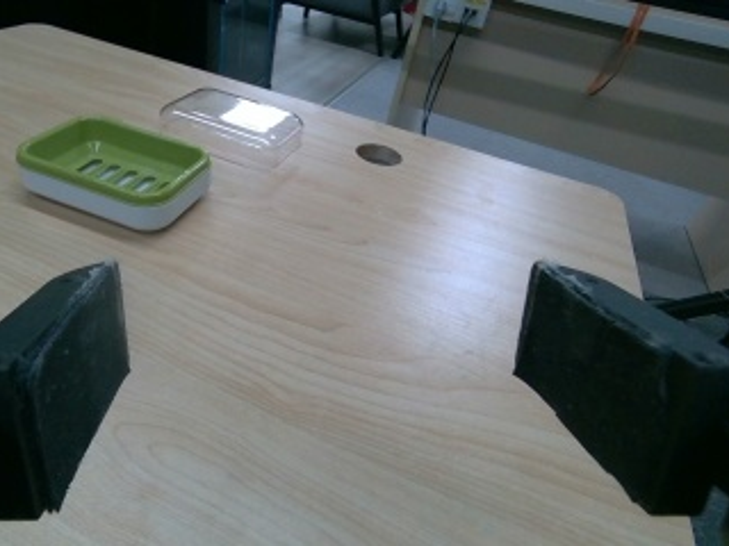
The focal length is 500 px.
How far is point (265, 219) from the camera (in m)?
0.399
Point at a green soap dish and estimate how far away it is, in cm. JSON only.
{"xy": [133, 171], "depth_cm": 40.9}
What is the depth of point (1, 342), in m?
0.066
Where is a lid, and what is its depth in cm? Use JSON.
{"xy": [247, 130], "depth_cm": 45.9}
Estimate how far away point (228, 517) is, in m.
0.216
